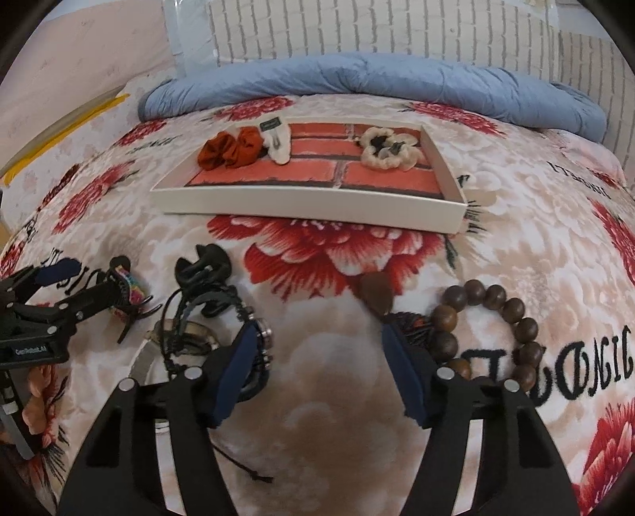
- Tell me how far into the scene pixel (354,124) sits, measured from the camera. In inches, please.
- 14.0 in
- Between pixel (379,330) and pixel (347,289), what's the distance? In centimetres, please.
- 3.8 cm
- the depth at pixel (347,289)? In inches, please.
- 6.8 in
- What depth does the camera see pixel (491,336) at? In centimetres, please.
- 13.4 cm
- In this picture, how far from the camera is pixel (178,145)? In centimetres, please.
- 44.6 cm
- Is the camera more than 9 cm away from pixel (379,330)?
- yes
